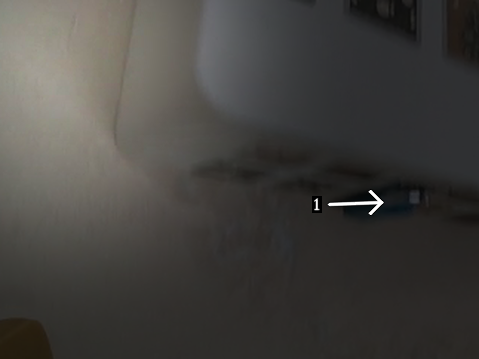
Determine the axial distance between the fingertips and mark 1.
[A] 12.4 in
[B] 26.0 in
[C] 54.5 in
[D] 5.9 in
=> D
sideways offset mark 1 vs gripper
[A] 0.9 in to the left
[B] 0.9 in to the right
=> B
